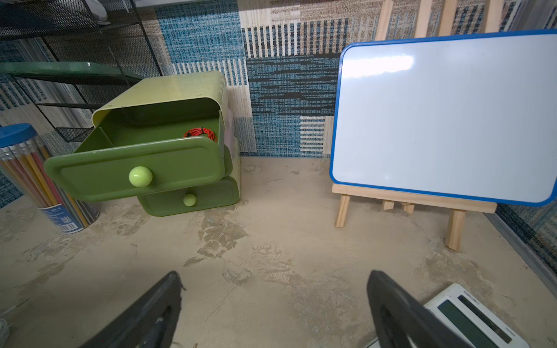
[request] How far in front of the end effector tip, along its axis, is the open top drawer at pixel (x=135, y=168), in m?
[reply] The gripper's remaining advance to be level with the open top drawer at pixel (x=135, y=168) is 0.155 metres.
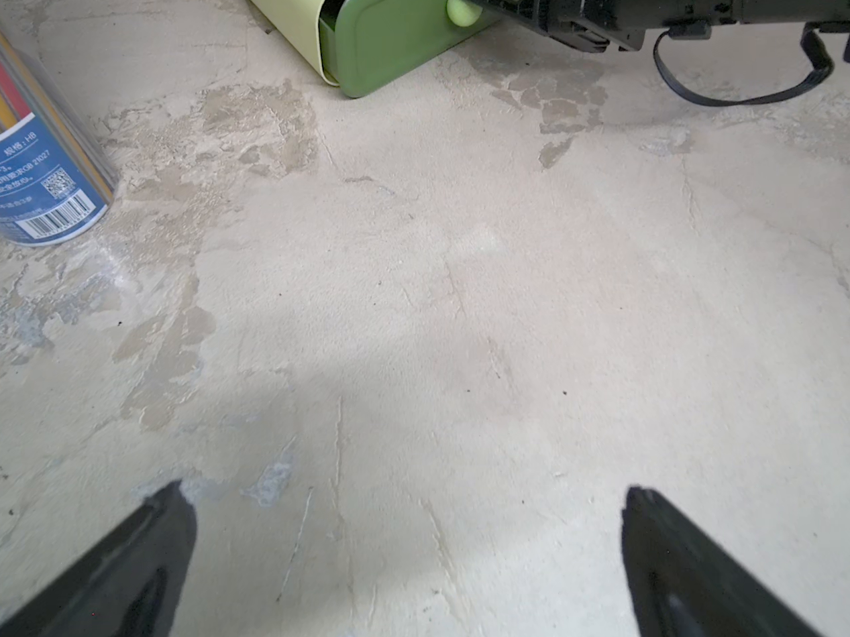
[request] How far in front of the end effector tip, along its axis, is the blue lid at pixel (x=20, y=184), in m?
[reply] The gripper's remaining advance to be level with the blue lid at pixel (x=20, y=184) is 0.139 metres.
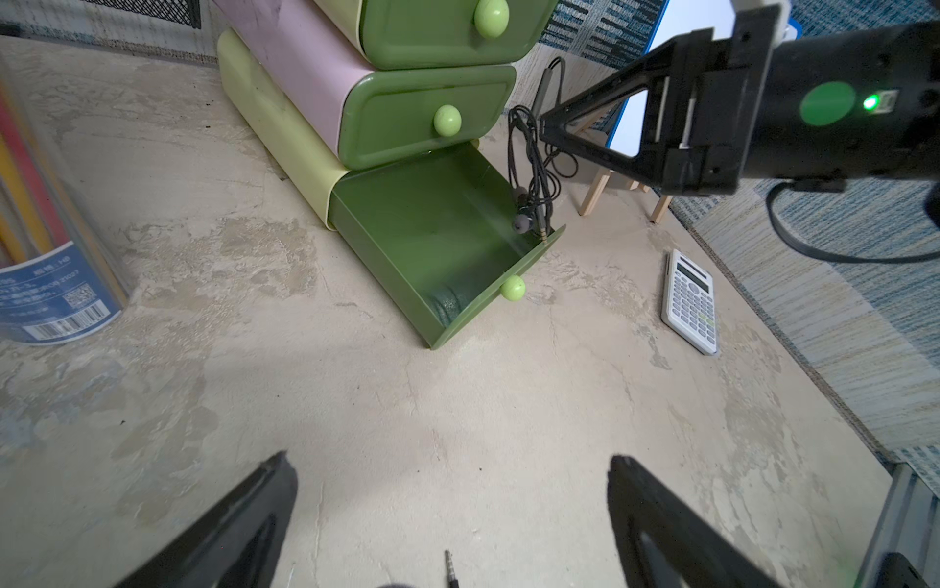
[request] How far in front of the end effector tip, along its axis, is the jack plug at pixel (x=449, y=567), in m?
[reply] The gripper's remaining advance to be level with the jack plug at pixel (x=449, y=567) is 0.049 metres.
